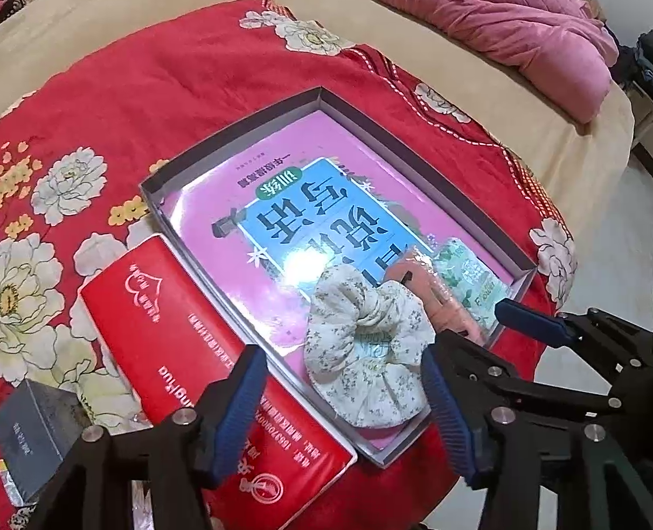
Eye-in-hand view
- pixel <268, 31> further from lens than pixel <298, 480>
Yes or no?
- yes
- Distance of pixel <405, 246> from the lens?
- The camera is 28.9 centimeters from pixel <405, 246>.
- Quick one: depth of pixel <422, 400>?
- Looks like 20.2 centimeters.
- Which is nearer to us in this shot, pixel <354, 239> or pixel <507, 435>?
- Pixel <507, 435>, it seems.
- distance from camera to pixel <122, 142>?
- Roughly 31.2 centimeters.
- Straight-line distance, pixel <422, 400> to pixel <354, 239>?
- Close to 14.7 centimeters.
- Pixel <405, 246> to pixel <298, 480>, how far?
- 21.3 centimeters
